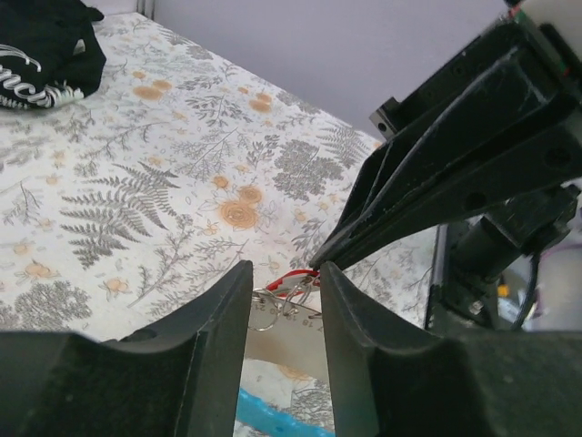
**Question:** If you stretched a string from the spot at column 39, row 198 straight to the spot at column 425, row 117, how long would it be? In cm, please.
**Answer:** 33.8

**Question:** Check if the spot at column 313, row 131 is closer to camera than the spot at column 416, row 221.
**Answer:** No

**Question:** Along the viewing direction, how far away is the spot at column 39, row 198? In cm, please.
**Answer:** 32.4

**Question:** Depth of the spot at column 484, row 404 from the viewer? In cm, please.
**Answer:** 3.2

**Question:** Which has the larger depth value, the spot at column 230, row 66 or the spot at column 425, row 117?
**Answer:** spot at column 230, row 66

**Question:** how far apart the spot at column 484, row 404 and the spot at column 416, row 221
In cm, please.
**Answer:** 13.0

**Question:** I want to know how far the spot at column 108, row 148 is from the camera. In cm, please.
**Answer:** 40.4

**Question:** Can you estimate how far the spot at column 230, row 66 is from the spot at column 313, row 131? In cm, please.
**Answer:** 22.9

